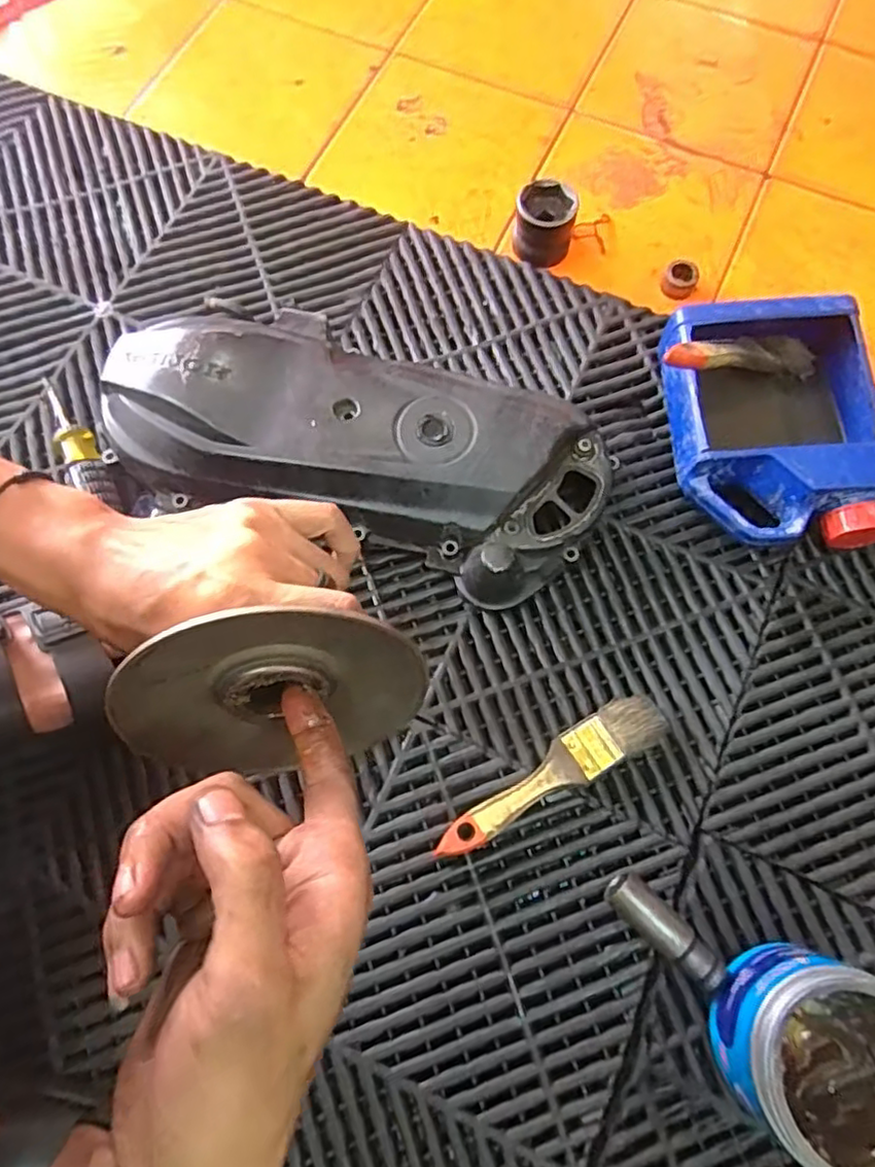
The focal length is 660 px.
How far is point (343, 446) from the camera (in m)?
0.462
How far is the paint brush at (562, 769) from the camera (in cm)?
45.6
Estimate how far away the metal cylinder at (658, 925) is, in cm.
42.4
